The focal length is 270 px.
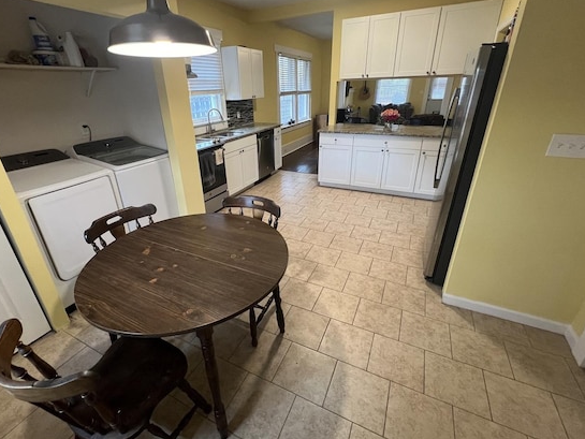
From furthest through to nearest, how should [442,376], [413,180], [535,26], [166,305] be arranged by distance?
[413,180] > [442,376] > [535,26] > [166,305]

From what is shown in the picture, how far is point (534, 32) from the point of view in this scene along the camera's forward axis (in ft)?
4.26

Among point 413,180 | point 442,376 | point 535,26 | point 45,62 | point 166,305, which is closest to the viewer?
point 166,305

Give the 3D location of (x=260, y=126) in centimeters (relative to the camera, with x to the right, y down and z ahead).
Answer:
(-57, -160, 457)

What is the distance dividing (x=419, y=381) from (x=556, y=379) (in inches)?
28.4

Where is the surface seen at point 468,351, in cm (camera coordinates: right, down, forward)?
(103, 77, 171)

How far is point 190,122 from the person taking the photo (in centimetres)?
245

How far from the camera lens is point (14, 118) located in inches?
76.3

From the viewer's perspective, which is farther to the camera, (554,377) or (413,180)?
(413,180)

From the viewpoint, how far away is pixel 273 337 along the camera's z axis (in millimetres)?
1769

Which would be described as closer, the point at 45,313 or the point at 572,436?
the point at 572,436

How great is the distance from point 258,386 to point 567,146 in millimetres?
1991

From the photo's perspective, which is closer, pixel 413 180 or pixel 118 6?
pixel 118 6

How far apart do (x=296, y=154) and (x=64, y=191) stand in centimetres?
507

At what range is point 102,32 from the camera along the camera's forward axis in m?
2.18

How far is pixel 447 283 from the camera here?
2.03 m

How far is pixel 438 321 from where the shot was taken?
191cm

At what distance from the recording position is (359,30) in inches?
142

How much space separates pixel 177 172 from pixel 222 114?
6.82ft

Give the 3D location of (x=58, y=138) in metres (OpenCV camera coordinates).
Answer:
(-2.01, -0.69, 2.21)

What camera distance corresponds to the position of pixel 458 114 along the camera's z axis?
6.38 ft

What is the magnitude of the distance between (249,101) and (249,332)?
396 centimetres

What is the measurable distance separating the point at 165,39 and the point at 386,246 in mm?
2438
